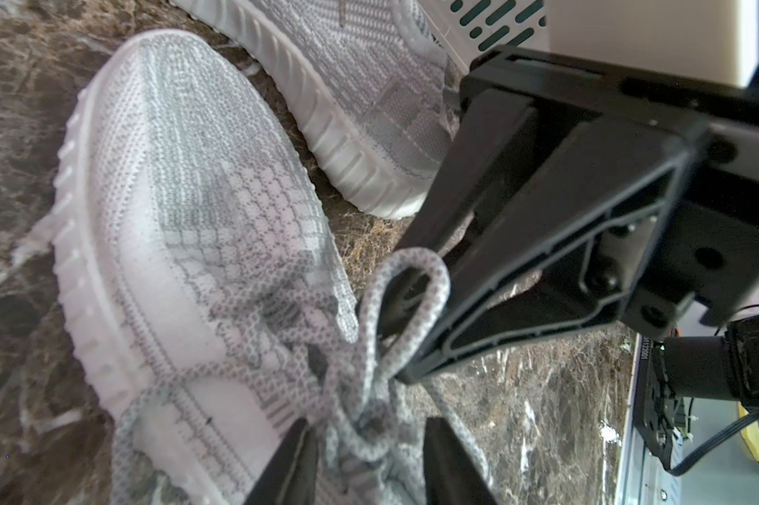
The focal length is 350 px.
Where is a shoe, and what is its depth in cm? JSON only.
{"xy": [210, 208], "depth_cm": 12.5}
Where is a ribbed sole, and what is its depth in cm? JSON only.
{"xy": [374, 187], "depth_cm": 17.5}
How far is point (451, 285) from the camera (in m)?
0.09
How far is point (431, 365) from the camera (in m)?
0.10
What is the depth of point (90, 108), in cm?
11.3
